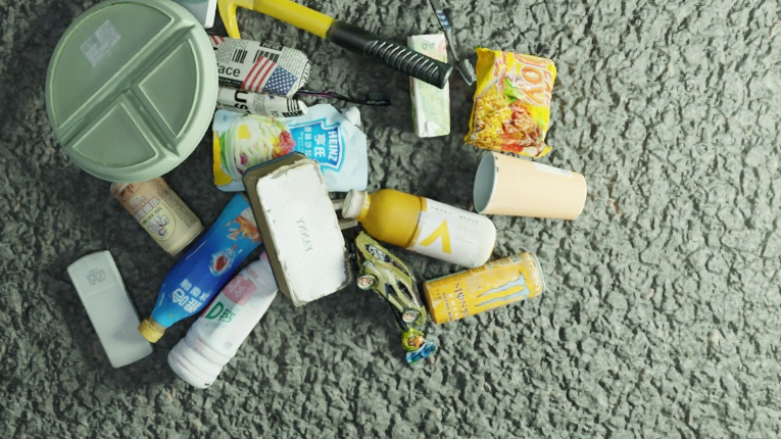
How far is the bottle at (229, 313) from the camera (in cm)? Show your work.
Edges: (270, 265), (179, 378)
Physical span ≈ 18.2 cm
Apparent span = √((270 − 179)² + (378 − 265)²) = 145 px
Focal length ≈ 940 px
Depth = focal length × physical span / apparent span = 940 × 18.2 / 145 = 118.0 cm
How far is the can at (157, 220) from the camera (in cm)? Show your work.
Edges: (114, 183), (179, 253)
Physical span ≈ 11.8 cm
Apparent span = √((179 − 114)² + (253 − 183)²) = 96 px
Depth = focal length × physical span / apparent span = 940 × 11.8 / 96 = 115.5 cm
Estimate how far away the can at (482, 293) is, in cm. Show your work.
Edges: (426, 304), (541, 270)
Physical span ≈ 15.2 cm
Apparent span = √((541 − 426)² + (304 − 270)²) = 120 px
Depth = focal length × physical span / apparent span = 940 × 15.2 / 120 = 119.1 cm
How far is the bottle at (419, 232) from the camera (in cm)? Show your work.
Edges: (344, 200), (493, 247)
Physical span ≈ 19.3 cm
Apparent span = √((493 − 344)² + (247 − 200)²) = 156 px
Depth = focal length × physical span / apparent span = 940 × 19.3 / 156 = 116.3 cm
